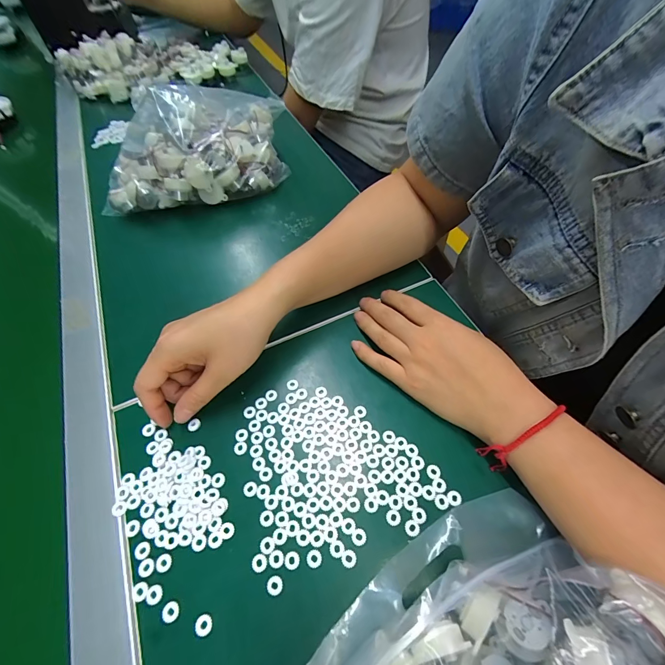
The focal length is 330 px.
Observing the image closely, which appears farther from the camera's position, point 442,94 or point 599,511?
point 442,94

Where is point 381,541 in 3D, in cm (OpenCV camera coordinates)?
(3.6, 15.1, 24.0)

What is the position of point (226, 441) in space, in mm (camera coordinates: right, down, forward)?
(-91, 93, 283)

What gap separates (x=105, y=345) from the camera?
33.7 cm

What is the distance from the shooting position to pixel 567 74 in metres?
0.19

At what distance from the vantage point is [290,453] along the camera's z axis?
27.4 centimetres

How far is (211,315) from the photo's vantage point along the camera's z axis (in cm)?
27.0

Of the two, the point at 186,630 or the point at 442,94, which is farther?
the point at 442,94

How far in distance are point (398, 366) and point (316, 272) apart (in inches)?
4.40

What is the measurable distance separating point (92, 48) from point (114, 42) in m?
0.04

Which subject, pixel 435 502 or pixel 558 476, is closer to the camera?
pixel 558 476

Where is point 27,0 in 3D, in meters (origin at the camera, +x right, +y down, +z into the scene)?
(-0.569, -0.620, 0.619)

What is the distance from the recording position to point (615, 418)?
241mm

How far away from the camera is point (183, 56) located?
2.301 ft

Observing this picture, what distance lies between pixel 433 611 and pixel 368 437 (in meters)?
0.12

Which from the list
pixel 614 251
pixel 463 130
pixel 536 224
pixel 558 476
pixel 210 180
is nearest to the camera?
pixel 614 251

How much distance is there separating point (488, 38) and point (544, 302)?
184 millimetres

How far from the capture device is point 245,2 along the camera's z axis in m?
0.77

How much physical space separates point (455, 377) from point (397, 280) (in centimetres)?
14.0

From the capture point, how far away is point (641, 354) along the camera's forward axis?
21.7 cm

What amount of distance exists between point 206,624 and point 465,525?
7.18 inches

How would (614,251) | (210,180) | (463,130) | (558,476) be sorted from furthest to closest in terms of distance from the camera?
(210,180), (463,130), (558,476), (614,251)

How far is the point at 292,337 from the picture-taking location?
33.9cm
